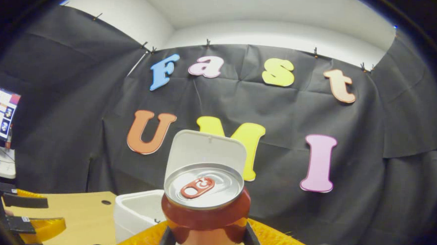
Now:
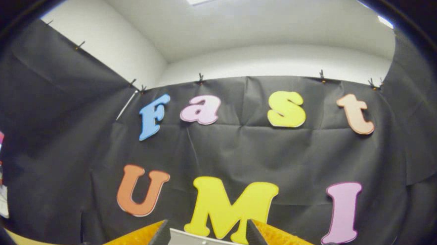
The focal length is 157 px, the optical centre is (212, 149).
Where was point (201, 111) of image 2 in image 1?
[207, 67]
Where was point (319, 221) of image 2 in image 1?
[298, 165]
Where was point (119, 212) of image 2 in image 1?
[128, 152]
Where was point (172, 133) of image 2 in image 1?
[180, 84]
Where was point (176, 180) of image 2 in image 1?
[182, 120]
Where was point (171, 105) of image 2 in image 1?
[180, 62]
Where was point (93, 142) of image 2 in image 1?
[106, 94]
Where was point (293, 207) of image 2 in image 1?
[277, 148]
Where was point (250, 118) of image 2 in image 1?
[248, 75]
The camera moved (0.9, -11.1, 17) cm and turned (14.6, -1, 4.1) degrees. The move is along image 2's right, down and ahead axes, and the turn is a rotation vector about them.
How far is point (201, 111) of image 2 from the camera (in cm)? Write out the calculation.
Match in image 1: (207, 67)
Lens distortion: too large to triangulate
Depth by eye ≈ 85.8 cm
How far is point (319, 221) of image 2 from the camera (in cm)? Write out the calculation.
Match in image 1: (298, 165)
Lens distortion: too large to triangulate
Depth by eye ≈ 43.0 cm
